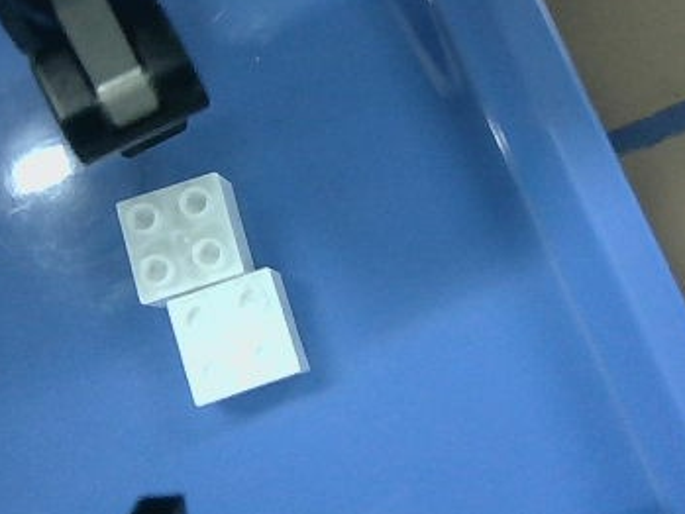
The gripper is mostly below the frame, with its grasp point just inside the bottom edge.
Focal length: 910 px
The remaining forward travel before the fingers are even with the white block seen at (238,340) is 4.0in.
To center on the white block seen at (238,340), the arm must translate left.
